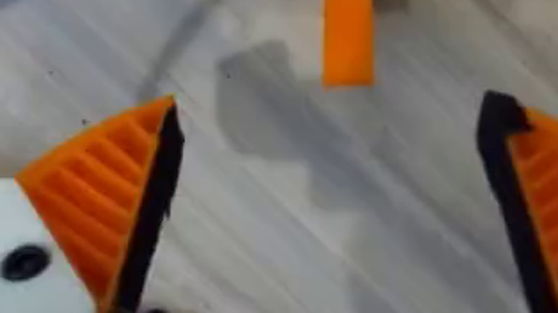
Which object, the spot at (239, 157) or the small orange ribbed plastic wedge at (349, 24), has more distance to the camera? the spot at (239, 157)
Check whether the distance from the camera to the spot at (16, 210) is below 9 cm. no
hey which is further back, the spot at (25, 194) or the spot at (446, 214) the spot at (446, 214)
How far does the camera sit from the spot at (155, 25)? 33.0 cm
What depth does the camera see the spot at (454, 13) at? 30.8 cm
